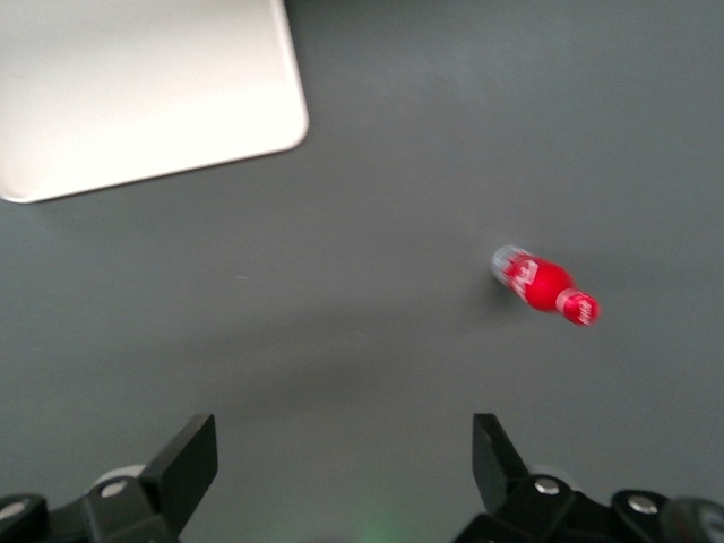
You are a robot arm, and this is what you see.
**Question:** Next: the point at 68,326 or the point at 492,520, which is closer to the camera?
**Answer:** The point at 492,520.

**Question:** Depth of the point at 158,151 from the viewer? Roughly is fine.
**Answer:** 51cm.

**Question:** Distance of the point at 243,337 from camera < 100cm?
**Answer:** Yes.

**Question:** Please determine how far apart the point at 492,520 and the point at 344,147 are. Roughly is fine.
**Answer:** 48cm.

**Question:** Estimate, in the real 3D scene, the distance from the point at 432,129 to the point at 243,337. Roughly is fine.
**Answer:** 35cm.

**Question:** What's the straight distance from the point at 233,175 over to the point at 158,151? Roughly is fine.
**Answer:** 9cm.

